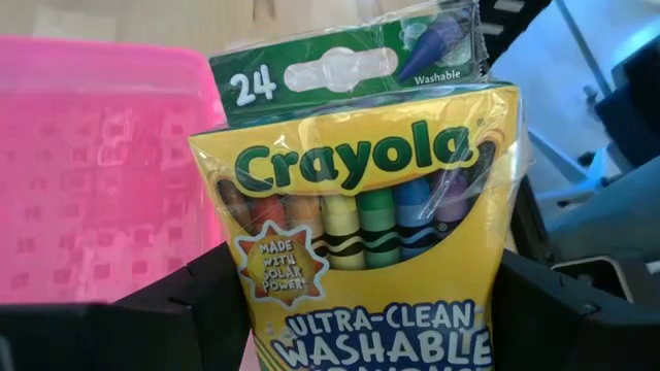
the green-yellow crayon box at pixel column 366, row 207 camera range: 2.8 inches
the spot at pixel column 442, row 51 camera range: 3.4 inches
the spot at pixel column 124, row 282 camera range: 6.8 inches
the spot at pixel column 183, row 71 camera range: 9.2 inches
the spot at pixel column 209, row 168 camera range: 2.9 inches
